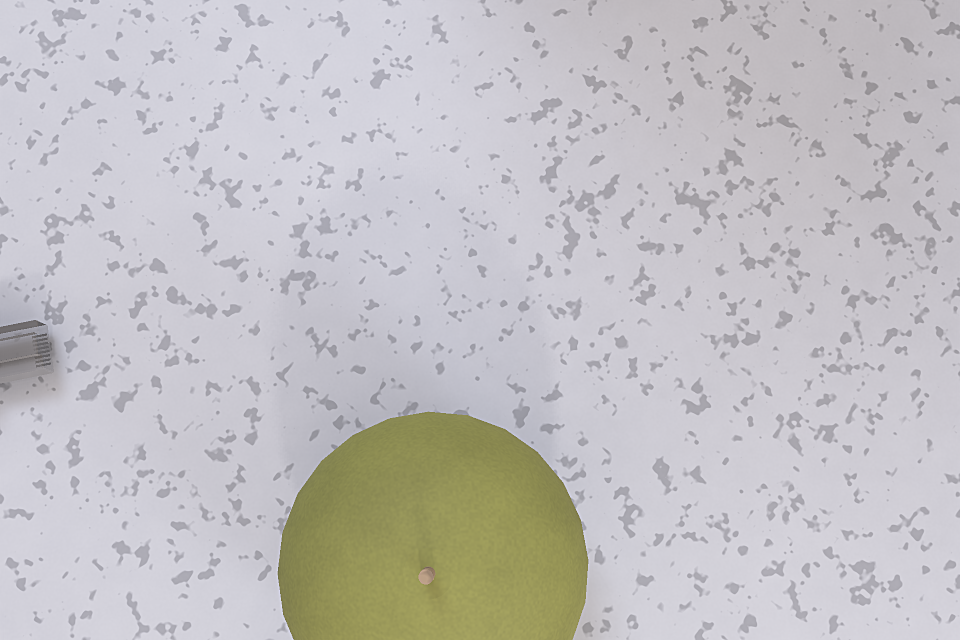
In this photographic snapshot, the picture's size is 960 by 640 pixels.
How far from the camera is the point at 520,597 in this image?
0.649ft

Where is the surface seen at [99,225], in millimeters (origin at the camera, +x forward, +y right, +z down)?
(264, -92, -23)

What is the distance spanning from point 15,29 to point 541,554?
0.609 feet

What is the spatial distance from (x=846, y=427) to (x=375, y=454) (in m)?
0.117

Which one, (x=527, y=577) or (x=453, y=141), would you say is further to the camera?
(x=453, y=141)

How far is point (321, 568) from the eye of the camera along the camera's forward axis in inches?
7.87

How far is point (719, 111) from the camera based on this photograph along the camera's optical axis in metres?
0.270

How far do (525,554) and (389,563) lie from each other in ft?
0.081

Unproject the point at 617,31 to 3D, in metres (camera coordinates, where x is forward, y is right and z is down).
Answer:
(0.274, 0.034, -0.072)

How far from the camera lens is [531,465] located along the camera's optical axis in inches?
8.37

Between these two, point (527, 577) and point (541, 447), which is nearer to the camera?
point (527, 577)

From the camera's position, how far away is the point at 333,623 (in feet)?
0.650

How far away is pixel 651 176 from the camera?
0.267 meters

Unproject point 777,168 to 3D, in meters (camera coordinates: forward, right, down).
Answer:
(0.268, 0.073, -0.037)

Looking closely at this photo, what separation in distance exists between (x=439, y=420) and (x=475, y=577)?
1.34 inches

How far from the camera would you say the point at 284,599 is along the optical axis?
0.690 ft

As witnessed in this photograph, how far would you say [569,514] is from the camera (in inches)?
8.39

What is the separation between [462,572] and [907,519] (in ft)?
0.385

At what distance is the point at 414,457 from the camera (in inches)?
8.06

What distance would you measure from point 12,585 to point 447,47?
0.163m
